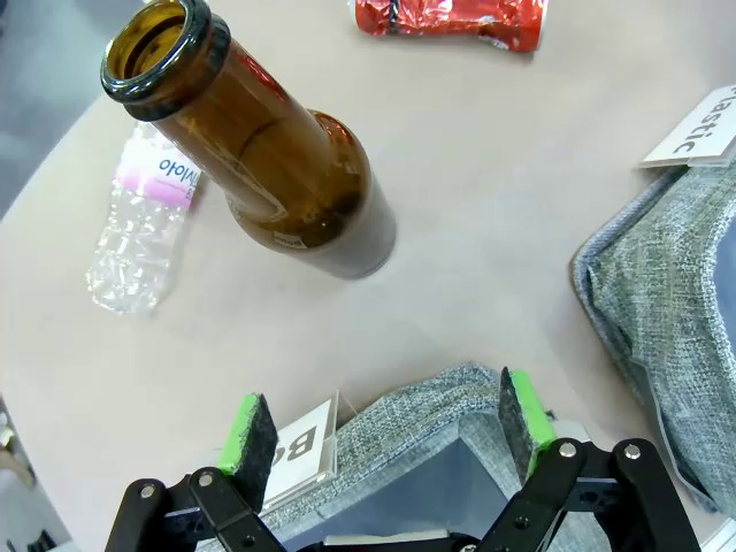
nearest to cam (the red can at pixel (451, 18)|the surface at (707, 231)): surface at (707, 231)
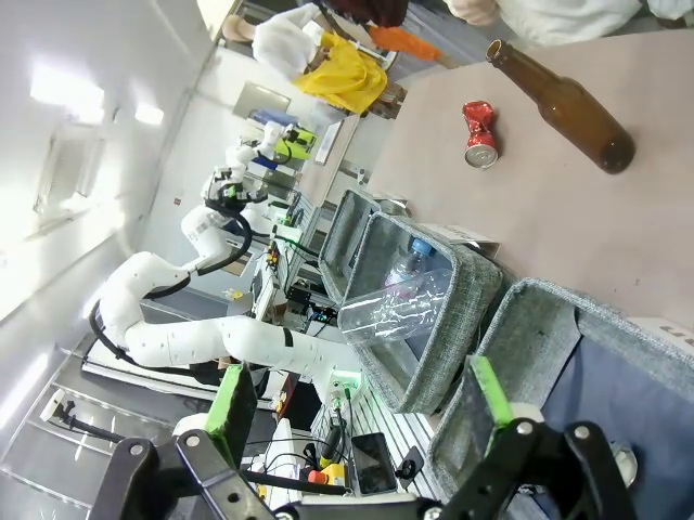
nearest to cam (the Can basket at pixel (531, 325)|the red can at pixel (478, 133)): Can basket
